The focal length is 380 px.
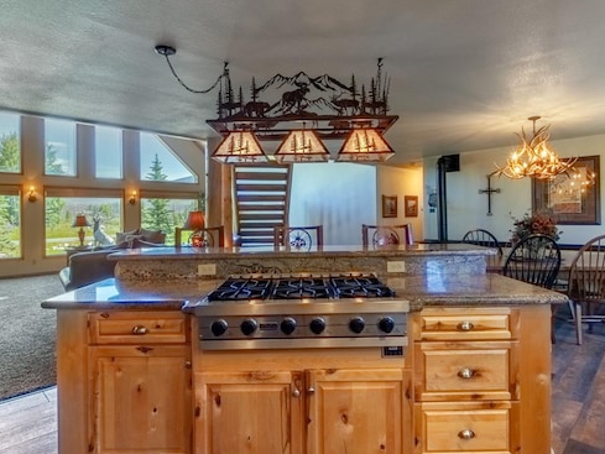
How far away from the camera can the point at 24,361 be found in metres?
3.28

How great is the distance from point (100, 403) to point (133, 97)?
2685 mm

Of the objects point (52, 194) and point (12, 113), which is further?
point (52, 194)

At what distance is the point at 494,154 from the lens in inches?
249

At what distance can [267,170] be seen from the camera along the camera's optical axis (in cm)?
715

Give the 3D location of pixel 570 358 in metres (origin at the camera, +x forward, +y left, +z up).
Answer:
(3.31, -2.31, -1.13)

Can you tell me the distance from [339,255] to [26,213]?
27.8 feet

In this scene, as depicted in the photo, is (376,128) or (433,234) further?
(433,234)

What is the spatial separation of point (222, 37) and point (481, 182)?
553cm

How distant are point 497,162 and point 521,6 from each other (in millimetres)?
4739

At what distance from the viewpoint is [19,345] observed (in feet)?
12.0

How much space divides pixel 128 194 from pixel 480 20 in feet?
30.3

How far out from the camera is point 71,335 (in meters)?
1.77

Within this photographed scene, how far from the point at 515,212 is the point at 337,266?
16.4ft

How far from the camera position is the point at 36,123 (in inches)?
321

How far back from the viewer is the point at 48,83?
9.96 ft

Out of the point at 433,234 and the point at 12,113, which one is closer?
the point at 12,113

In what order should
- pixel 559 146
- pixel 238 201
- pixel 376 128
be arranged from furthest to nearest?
pixel 238 201 → pixel 559 146 → pixel 376 128

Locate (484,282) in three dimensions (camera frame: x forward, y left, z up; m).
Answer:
(2.14, -1.02, -0.31)

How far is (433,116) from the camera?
168 inches

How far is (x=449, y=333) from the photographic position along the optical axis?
1.79 metres

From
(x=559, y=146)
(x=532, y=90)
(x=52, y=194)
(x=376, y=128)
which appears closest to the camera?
(x=376, y=128)

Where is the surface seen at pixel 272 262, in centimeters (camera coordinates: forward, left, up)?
(238, 19, -22)
